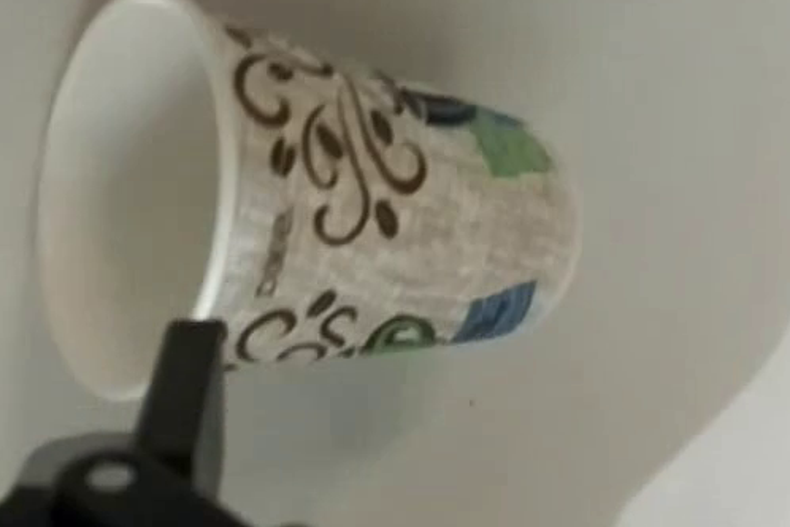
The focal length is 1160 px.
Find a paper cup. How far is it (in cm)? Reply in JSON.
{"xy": [294, 199], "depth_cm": 22.7}
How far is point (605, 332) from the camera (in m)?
0.389
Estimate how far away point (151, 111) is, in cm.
29.7
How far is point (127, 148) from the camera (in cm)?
29.9
